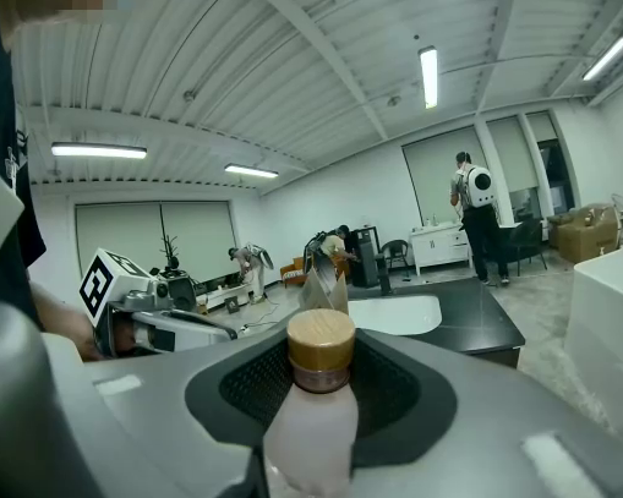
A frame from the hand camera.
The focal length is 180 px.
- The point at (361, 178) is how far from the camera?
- Roughly 368cm.
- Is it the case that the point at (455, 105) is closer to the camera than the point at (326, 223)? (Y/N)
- Y.
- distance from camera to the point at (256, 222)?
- Roughly 505cm.
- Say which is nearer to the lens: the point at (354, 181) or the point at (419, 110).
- The point at (419, 110).
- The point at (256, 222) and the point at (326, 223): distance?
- Roughly 204cm.
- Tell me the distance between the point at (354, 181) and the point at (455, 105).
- Roughly 252cm.
